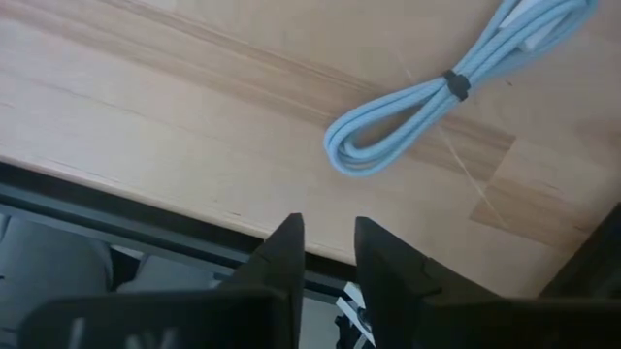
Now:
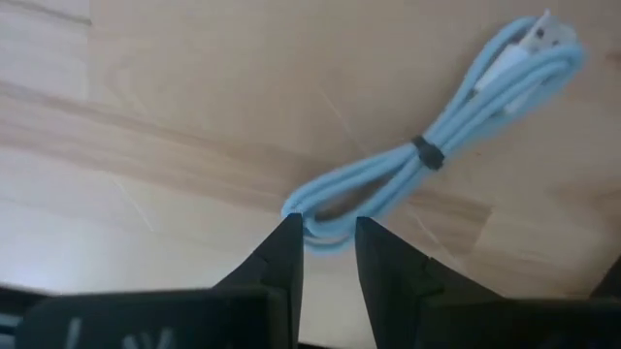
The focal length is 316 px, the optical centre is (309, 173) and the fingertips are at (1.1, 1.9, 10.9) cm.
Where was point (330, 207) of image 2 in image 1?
[369, 130]
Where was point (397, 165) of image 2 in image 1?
[429, 94]
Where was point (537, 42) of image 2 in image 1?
out of view
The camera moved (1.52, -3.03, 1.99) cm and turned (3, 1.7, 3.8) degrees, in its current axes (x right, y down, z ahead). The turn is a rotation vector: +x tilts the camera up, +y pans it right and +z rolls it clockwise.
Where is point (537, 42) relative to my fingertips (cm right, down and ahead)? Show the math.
In image 1: out of view, so can't triangulate
Depth by eye ≈ 9.9 cm
Right of the camera = (x - centre x) * depth / focal length = (537 - 309) * 9.9 / 316 = 7.1 cm
Down from the camera = (y - centre y) * depth / focal length = (42 - 173) * 9.9 / 316 = -4.1 cm
Offset = (right, down, depth) - fingertips = (7.1, -4.1, 9.9) - (1.1, 1.9, 10.9) = (6.0, -6.0, -1.0) cm
Between the fingers? no
